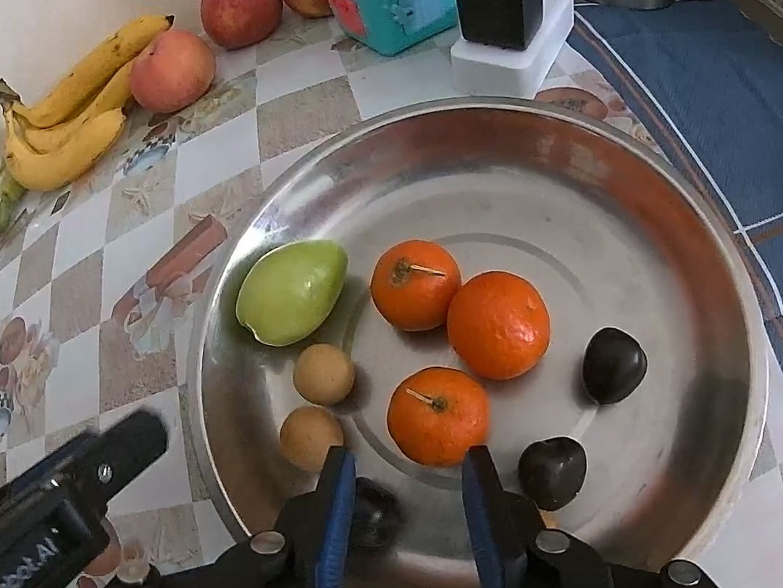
The green fruit @ x=291, y=287 is approximately 0.053 m in width.
The metal plate is at a depth of 0.200 m.
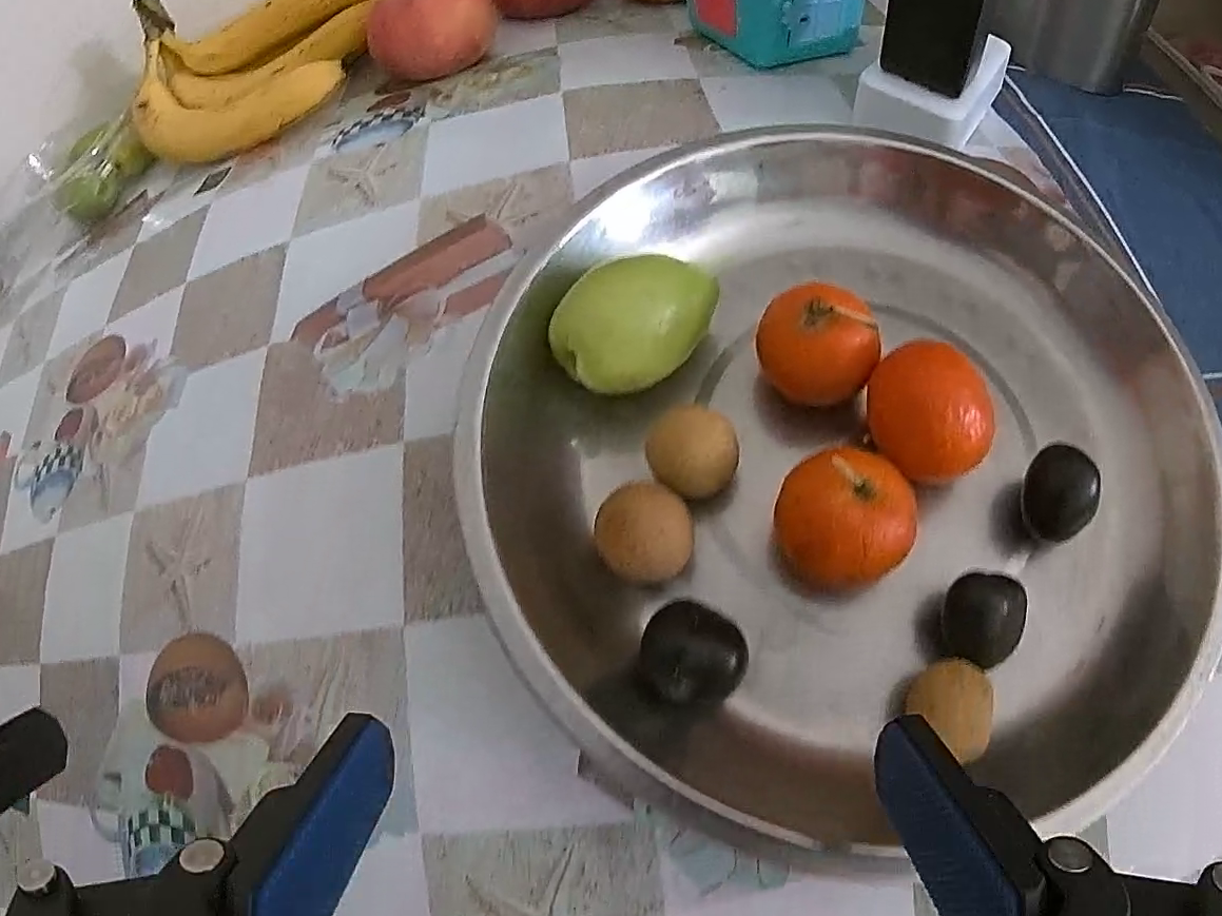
The teal box @ x=793, y=7 is at a depth of 0.217 m.
